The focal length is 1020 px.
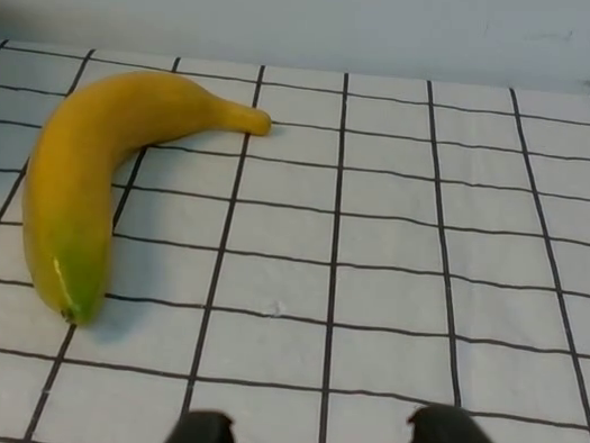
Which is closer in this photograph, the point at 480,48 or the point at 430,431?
the point at 430,431

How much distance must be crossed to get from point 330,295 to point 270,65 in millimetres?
213

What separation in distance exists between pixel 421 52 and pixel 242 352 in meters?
0.264

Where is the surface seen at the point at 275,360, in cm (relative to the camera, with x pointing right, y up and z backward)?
(-0.7, -5.2, -37.8)

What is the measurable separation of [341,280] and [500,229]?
0.089 metres

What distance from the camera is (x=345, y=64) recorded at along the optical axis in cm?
58.7

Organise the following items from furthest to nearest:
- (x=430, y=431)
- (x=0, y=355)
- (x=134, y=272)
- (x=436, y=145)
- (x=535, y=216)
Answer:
(x=436, y=145), (x=535, y=216), (x=134, y=272), (x=0, y=355), (x=430, y=431)

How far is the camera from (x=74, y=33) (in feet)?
1.912

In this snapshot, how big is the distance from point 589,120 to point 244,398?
29.9cm

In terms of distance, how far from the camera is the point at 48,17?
578 mm

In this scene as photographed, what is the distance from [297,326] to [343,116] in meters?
0.176

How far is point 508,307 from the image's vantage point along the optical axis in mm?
419

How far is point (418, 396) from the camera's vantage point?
0.369 meters

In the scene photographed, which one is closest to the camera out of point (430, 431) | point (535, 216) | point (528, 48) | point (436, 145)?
point (430, 431)

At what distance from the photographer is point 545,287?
43.3cm

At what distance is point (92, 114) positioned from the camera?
0.451 m

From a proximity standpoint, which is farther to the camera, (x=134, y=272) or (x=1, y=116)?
(x=1, y=116)

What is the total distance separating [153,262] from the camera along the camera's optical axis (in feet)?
1.378

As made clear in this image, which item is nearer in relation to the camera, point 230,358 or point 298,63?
point 230,358

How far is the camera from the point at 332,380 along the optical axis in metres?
0.372

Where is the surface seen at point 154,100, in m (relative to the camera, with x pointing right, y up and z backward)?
(-0.066, 0.057, -0.480)

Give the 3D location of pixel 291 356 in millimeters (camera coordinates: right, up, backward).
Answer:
(-1, -51, -380)

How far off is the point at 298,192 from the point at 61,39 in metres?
0.198
